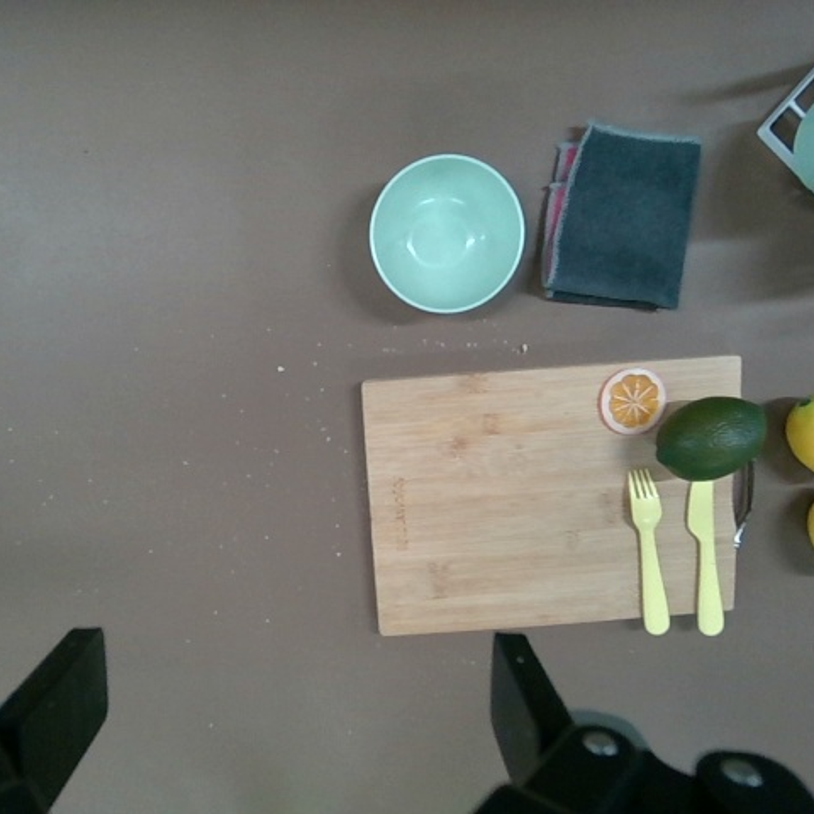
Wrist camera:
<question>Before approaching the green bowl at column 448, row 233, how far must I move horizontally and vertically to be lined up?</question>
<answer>10 centimeters right and 16 centimeters up.</answer>
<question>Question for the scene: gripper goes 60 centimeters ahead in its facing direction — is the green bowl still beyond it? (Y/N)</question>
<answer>N</answer>
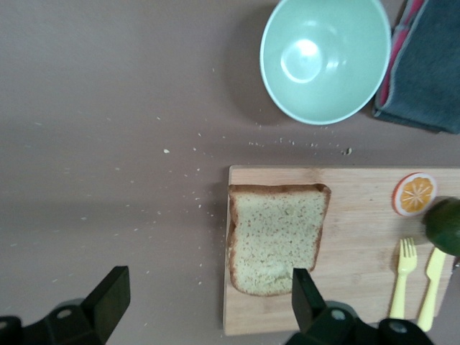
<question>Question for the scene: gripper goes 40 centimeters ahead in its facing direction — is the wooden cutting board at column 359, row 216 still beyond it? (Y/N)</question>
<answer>N</answer>
